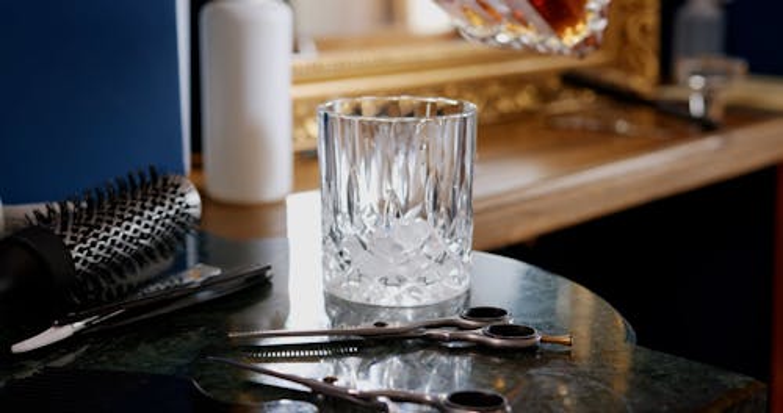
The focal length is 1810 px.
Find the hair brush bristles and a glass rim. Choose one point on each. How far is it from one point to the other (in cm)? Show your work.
Hair brush bristles: at (121, 232), depth ≈ 91.1 cm
Glass rim: at (431, 99), depth ≈ 96.4 cm
Gap in the image plane ≈ 17.2 cm
Depth gap = 96.4 - 91.1 = 5.3 cm
Straight-line distance = sqrt(gap in the image plane^2 + depth gap^2) = sqrt(17.2^2 + 5.3^2) = 18.0 cm
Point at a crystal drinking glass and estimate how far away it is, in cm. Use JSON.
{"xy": [396, 199], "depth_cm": 90.6}
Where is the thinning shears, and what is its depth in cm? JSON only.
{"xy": [439, 329], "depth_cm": 85.4}
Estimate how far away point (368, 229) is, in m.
0.909
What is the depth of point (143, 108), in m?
1.131
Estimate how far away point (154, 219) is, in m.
0.936
